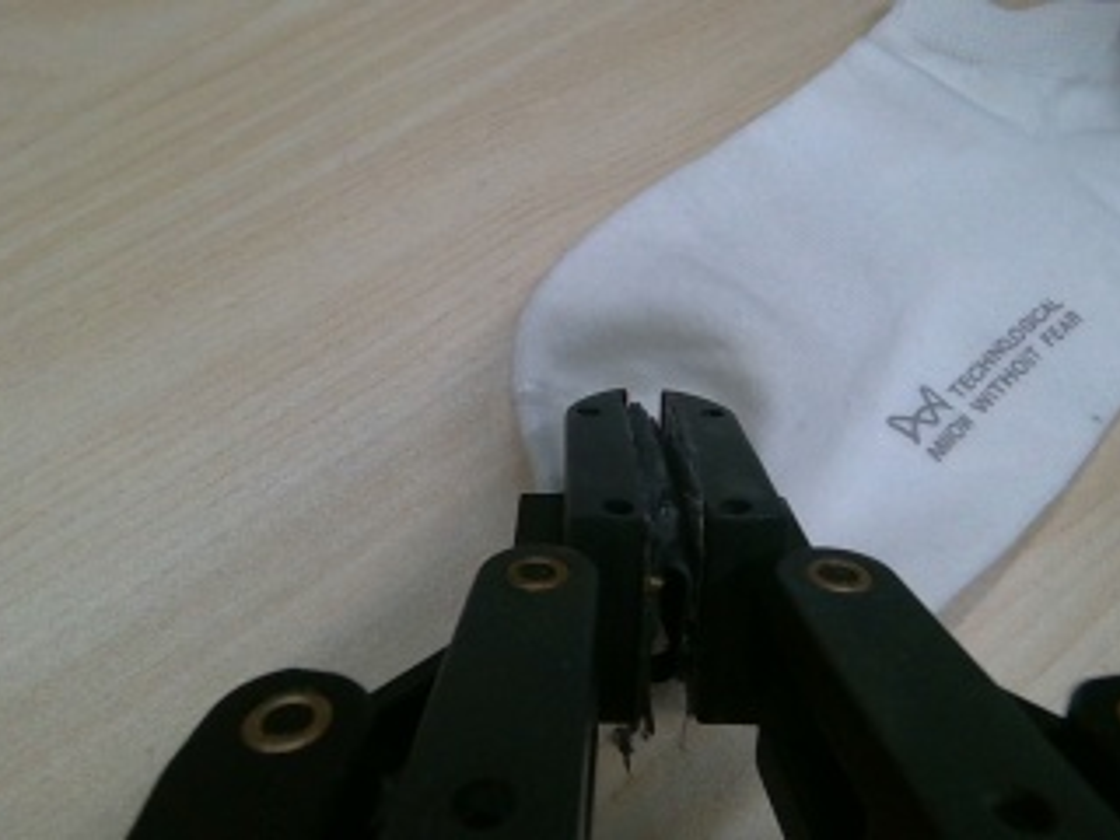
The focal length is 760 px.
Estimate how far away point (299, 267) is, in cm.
12.8
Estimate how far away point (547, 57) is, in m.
0.155
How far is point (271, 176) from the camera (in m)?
0.135
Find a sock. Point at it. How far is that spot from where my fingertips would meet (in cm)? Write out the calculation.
Where the fingertips would meet: pixel (646, 470), depth ~ 11.4 cm
Sock: pixel (918, 274), depth ~ 13.7 cm
Ahead = object depth - fingertip depth = 13.7 - 11.4 = 2.3 cm
Right of the fingertips ~ 5.1 cm
Down from the fingertips ~ -3.4 cm
Distance = sqrt(ahead**2 + right**2 + down**2) = sqrt(2.3**2 + 5.1**2 + (-3.4)**2) = 6.5 cm
